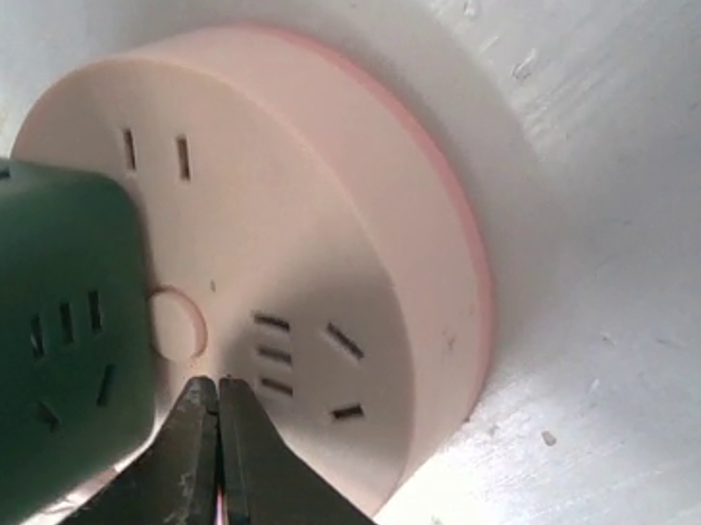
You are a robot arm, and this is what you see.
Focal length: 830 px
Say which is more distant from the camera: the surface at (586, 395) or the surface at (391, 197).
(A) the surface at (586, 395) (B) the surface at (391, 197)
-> (A)
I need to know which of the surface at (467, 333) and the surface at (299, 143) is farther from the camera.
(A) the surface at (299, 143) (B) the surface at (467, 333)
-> (B)
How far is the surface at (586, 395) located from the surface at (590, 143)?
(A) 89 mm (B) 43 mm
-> (B)
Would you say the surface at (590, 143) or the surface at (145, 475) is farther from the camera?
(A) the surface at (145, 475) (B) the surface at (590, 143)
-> (B)
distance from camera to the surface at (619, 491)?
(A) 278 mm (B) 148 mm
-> (B)
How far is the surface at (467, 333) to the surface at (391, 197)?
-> 28 mm.
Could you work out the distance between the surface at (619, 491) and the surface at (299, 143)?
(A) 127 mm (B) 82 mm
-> (B)
